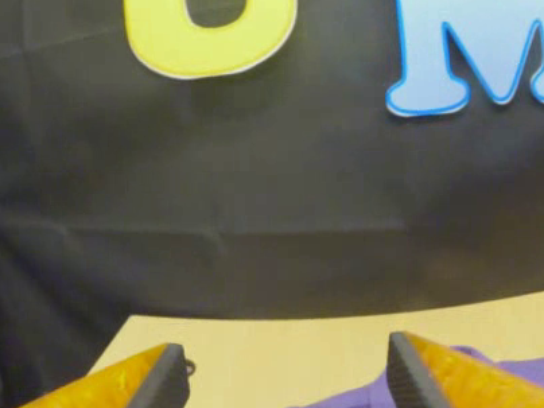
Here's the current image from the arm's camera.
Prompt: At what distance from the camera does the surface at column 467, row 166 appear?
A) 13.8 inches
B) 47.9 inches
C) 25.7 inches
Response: C)

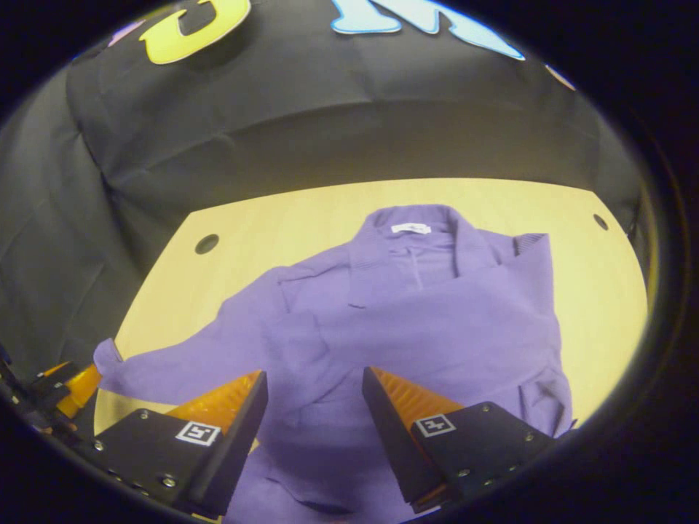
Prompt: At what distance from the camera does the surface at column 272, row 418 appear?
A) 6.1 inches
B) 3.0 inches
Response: A)

